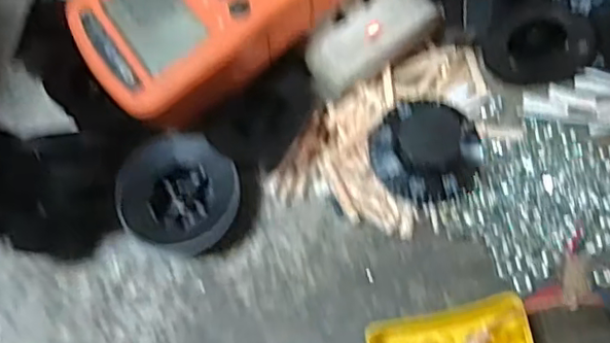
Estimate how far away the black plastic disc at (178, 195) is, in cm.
26.5
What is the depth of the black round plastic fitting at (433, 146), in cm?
26.7
